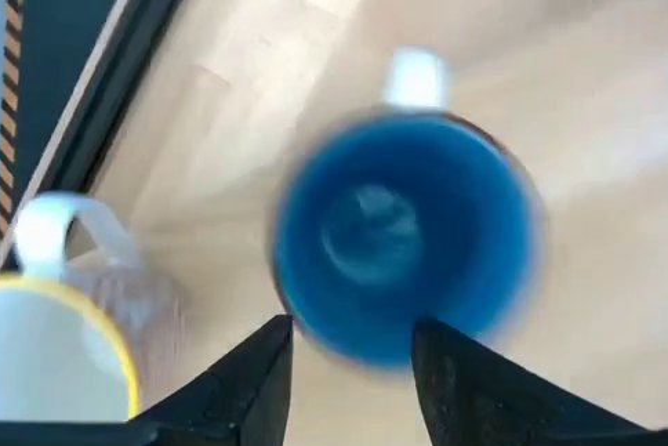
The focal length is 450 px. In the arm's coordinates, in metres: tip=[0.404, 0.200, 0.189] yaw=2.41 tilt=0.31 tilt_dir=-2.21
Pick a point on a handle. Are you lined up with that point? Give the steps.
Handle: pixel (417, 73)
Where the gripper would land: (333, 271)
Error right in the image: about 0.053 m
Error up in the image: about 0.128 m
Image right, in the arm's axes = (cos(yaw), sin(yaw)) = (cos(2.41), sin(2.41)) = (-0.744, 0.668)
Image up, in the arm's axes = (-sin(yaw), cos(yaw)) = (-0.668, -0.744)
Move = error right * image right + error up * image up = 0.053 * (-0.744, 0.668) + 0.128 * (-0.668, -0.744) = (-0.125, -0.060) m
Target = tip + move = (0.404, 0.200) + (-0.125, -0.060) = (0.279, 0.140) m
Length of the move = sqrt((-0.125)^2 + (-0.060)^2) = 0.139 m
Lined up (within 0.02 m)? 0.139 >= 0.02, so no
